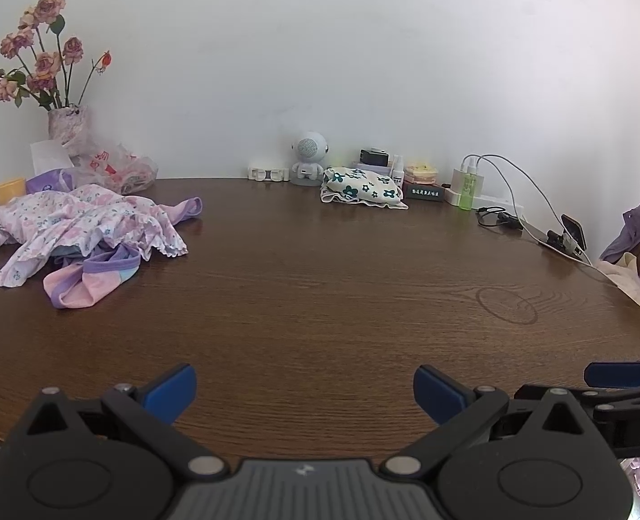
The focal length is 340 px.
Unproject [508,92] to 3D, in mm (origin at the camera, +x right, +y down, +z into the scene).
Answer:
(531, -483, 754)

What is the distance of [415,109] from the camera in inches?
30.93

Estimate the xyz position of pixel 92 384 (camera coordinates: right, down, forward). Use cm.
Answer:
(-15.3, 8.0, 17.6)

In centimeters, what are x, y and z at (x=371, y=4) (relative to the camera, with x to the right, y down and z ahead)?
(13.9, -66.1, 66.9)

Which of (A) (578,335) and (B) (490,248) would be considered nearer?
(A) (578,335)

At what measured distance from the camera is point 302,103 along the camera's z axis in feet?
2.548

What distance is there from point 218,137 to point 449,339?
0.755 metres

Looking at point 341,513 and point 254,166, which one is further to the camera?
point 254,166

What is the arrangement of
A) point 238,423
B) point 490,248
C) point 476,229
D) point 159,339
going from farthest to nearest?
point 476,229 > point 490,248 > point 159,339 > point 238,423

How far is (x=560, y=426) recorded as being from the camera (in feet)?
0.224

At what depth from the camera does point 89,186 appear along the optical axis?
47.9 centimetres

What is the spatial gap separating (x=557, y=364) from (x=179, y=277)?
0.378m

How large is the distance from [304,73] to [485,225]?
0.555 m

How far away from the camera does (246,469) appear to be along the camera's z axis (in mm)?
54

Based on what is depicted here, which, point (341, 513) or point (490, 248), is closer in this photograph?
point (341, 513)

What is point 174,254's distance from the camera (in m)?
0.364

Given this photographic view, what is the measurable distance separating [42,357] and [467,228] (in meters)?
0.650

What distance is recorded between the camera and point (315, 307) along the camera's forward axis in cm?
29.3

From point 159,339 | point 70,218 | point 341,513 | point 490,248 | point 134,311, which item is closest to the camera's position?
point 341,513

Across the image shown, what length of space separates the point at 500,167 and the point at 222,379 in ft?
3.064

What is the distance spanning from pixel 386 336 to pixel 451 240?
0.306m

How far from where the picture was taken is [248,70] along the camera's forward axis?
73.7 cm

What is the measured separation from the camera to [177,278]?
0.320 m
